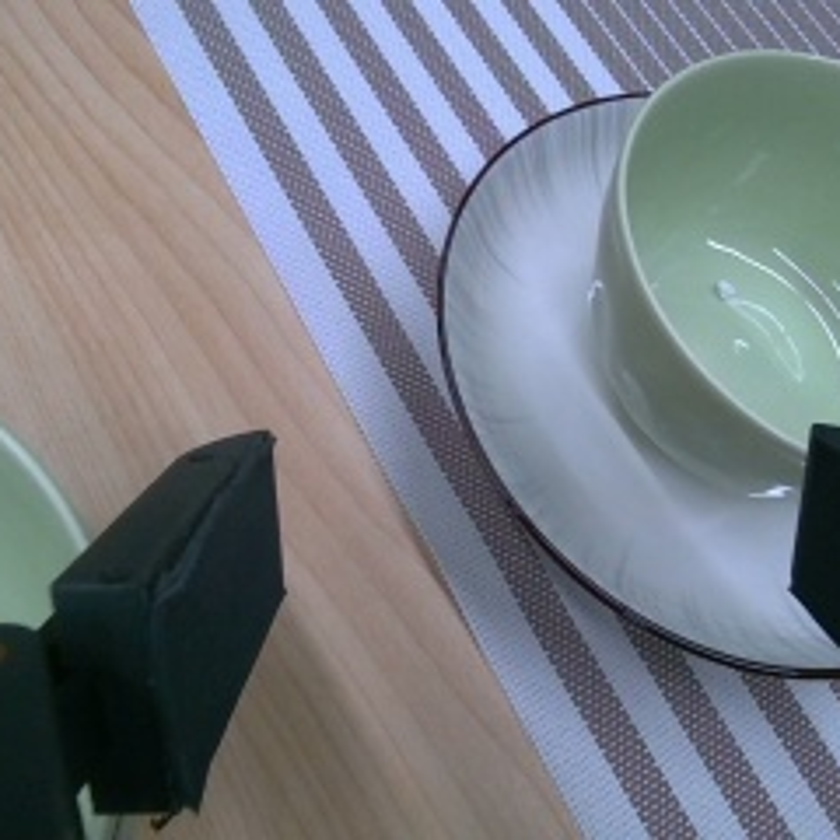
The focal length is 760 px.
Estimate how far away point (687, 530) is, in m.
0.215
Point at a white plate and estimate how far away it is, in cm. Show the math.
Position in the image: (673, 547)
Opposite edges: (507, 146), (710, 657)
Size in pixels = √((710 − 507)² + (657 − 146)²) = 550 px
Real size ≈ 15.0 cm
Distance = focal length × real size ÷ size in pixels = 760 × 15.0 ÷ 550 = 20.7 cm
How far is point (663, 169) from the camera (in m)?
0.215
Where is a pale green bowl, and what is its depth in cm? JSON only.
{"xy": [838, 288], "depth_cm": 23.7}
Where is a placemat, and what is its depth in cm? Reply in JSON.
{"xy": [358, 99], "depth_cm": 25.7}
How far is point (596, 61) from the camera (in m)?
0.293
